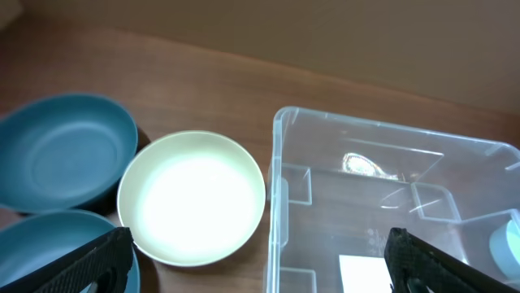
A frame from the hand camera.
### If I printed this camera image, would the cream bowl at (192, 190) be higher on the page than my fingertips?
Yes.

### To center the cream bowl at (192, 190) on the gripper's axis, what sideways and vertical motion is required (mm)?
Go 107mm to the left and 170mm down.

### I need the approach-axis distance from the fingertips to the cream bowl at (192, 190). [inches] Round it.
Around 11in to go.

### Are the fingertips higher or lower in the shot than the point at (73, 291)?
In the shot, the fingertips appear higher than the point at (73, 291).

